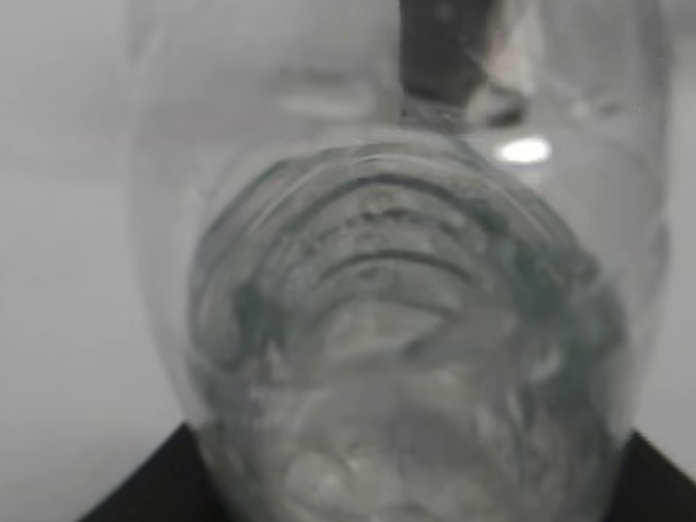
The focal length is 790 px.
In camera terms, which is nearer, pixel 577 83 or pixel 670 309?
pixel 670 309

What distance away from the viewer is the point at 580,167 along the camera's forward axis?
0.832 feet

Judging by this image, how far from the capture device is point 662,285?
0.206 m

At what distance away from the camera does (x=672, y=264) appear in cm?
21.1

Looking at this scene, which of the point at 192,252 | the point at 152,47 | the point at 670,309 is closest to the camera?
the point at 670,309

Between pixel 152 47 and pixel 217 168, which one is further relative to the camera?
pixel 152 47

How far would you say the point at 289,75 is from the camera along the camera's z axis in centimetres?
32.0

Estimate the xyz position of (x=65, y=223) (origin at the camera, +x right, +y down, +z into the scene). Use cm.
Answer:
(-8.4, -1.1, 24.3)

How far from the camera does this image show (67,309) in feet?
0.704

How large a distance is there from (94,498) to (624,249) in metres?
0.146

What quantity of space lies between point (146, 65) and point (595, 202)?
194 mm

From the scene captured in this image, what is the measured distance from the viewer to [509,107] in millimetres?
289

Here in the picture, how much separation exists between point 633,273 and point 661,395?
0.042 metres

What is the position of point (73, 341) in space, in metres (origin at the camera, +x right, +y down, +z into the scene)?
(-0.068, 0.020, 0.206)

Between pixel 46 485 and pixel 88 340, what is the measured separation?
0.041m

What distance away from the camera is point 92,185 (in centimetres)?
25.7

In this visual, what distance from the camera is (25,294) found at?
220mm

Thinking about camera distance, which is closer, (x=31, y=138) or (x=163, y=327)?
(x=163, y=327)

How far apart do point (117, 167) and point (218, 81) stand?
0.071m

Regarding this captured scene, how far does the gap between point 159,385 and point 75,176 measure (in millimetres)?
97

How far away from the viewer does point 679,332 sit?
7.62 inches

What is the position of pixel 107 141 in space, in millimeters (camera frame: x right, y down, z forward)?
(-83, -41, 277)

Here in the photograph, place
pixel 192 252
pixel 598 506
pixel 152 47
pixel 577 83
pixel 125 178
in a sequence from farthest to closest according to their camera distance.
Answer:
1. pixel 152 47
2. pixel 577 83
3. pixel 125 178
4. pixel 192 252
5. pixel 598 506
